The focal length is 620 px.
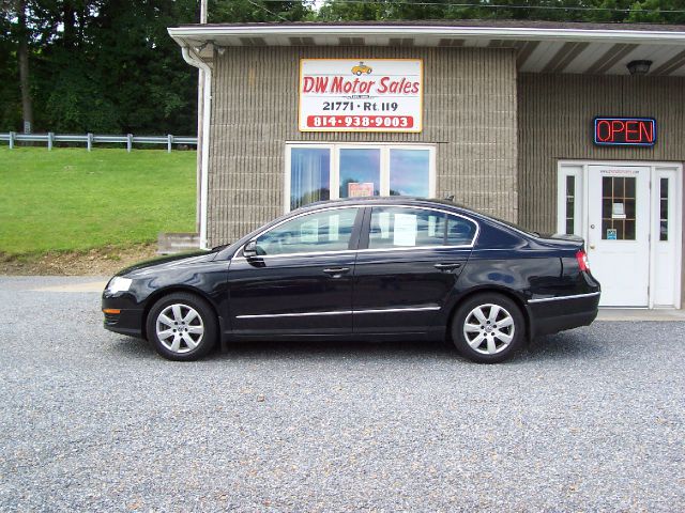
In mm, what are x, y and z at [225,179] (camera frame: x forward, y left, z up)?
(8867, 1670, 1106)

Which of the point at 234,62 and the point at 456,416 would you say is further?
the point at 234,62

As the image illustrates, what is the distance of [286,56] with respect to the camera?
29.1 feet

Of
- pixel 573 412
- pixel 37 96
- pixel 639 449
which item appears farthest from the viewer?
pixel 37 96

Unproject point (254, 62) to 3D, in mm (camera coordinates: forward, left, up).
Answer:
(8867, 1258, 2768)

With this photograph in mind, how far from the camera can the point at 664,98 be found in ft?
32.2

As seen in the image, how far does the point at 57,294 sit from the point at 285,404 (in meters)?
7.48

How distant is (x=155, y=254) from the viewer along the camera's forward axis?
52.4ft

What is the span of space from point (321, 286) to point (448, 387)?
1571 millimetres

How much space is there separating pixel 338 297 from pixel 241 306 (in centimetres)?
95

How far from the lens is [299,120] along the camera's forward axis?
29.1ft

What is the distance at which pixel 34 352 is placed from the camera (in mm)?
6480

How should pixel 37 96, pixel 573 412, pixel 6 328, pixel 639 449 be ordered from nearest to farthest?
pixel 639 449 → pixel 573 412 → pixel 6 328 → pixel 37 96

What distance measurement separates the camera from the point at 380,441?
158 inches

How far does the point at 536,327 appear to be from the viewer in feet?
19.8

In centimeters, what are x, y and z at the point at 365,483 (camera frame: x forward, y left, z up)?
(342, -13, -125)

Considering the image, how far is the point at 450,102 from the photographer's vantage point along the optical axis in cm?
883

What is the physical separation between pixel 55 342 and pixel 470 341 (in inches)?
179

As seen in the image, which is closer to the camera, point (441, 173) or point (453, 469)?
point (453, 469)

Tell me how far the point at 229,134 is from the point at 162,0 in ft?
137

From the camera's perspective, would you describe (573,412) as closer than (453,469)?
No

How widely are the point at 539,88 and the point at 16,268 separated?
12442mm

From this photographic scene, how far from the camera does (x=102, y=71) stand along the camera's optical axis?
43.3 m
